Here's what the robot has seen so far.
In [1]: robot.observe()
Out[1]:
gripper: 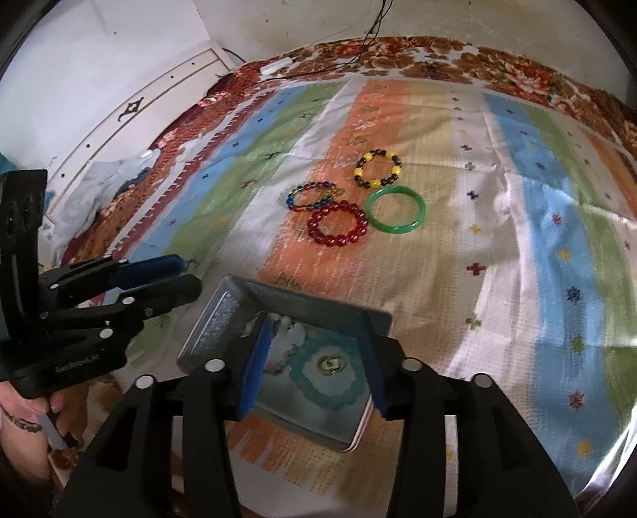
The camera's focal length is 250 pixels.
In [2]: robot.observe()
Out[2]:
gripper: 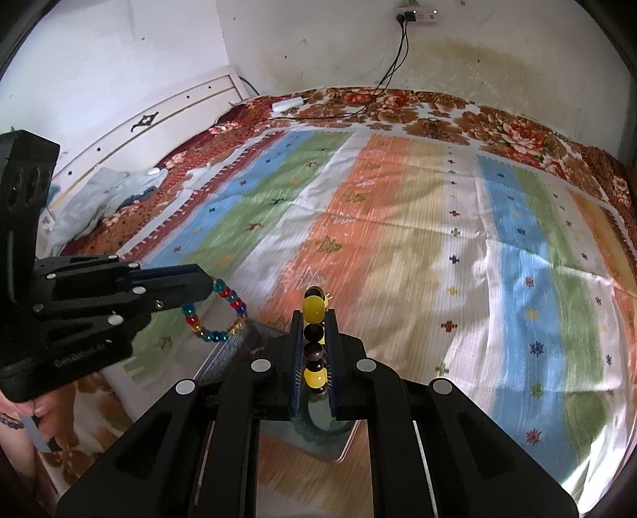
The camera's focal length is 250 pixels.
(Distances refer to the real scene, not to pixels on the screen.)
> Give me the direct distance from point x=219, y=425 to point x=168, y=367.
about 10.6in
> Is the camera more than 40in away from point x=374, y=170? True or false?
false
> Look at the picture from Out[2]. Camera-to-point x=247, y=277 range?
about 13.4in
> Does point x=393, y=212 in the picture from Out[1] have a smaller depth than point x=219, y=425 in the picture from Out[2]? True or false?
false
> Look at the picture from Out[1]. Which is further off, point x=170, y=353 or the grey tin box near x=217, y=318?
point x=170, y=353
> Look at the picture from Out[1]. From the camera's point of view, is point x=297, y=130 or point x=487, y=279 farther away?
point x=297, y=130
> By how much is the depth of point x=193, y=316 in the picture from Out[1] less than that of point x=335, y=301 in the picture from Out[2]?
1.9in
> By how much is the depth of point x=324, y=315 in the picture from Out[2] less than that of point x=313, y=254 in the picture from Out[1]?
6.0in
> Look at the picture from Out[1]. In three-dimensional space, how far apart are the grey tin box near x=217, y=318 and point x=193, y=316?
about 3.6in
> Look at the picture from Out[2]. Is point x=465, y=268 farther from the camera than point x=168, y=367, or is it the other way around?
point x=465, y=268
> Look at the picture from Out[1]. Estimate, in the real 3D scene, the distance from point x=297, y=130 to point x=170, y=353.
about 17.6in
